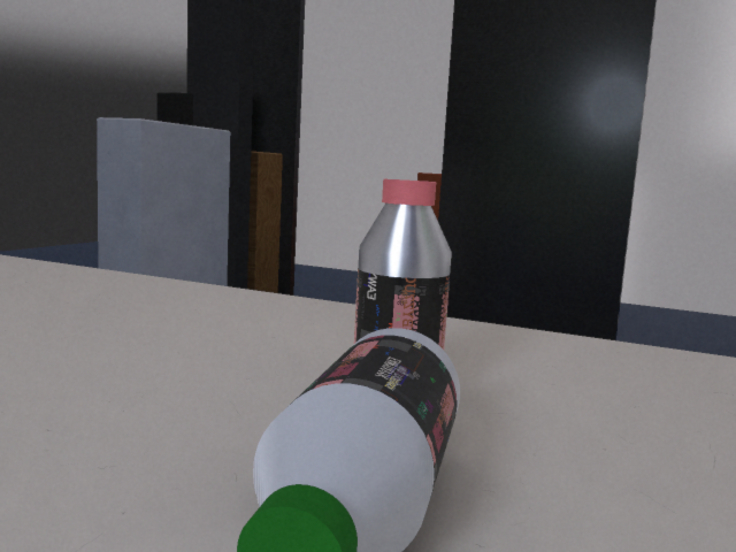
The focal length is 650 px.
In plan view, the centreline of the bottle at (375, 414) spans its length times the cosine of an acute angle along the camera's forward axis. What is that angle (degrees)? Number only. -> 13
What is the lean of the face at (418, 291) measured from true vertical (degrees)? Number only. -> 0
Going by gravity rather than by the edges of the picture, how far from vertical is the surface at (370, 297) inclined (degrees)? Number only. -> 0
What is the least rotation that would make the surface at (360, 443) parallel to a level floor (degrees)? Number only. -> 38
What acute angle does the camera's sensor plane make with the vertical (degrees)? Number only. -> 9
